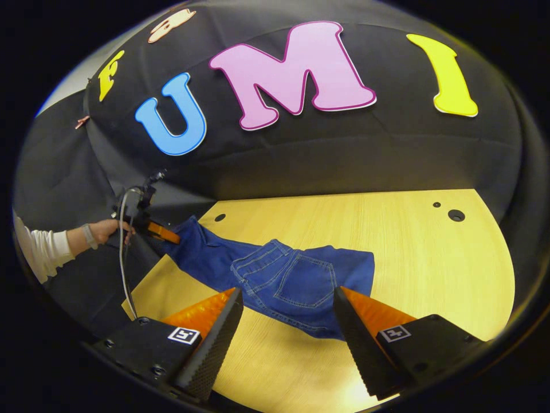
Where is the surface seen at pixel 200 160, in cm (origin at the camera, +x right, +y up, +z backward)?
(-29.0, 20.2, -65.6)

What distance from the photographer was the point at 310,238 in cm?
50.8

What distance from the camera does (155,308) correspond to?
42.5 cm

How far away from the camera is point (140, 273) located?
0.748 meters

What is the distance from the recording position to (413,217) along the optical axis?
0.409 meters

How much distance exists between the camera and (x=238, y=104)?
0.452m

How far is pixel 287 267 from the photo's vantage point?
41.2 cm

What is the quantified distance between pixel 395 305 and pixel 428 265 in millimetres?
131

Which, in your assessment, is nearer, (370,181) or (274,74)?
(274,74)

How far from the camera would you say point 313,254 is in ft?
1.391

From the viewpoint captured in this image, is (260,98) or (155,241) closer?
(260,98)

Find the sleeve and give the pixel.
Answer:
(43, 250)

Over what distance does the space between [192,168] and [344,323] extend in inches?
30.26

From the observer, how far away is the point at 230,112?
1.566 ft

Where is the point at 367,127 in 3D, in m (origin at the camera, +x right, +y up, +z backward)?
(0.237, 0.234, -0.392)

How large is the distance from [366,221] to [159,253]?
1117mm

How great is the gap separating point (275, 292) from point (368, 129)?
504mm

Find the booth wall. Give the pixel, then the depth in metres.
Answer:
[372, 149], 0.438 metres

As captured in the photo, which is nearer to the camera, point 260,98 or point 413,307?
point 413,307

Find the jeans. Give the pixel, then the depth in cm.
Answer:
(281, 281), 38.0 cm
